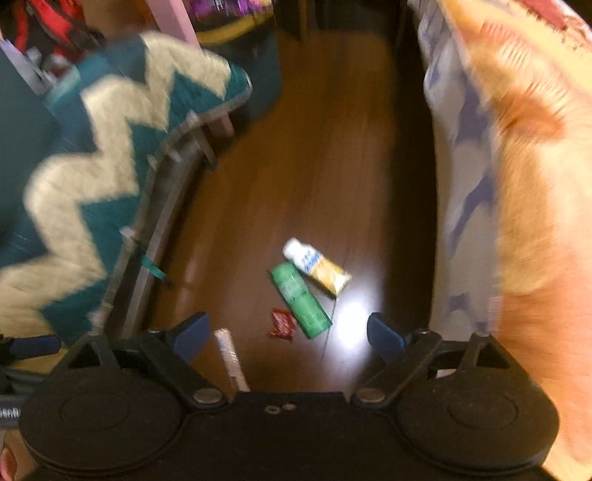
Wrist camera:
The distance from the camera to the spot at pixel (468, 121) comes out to 25.0 cm.
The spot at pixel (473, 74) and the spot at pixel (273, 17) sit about 47.6 cm from each other.
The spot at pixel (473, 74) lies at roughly 21.6 cm from the camera.
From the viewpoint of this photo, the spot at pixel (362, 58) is 74.6 cm away.
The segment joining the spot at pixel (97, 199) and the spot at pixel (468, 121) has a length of 47.6 cm.
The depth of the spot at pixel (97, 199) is 29.6 cm.
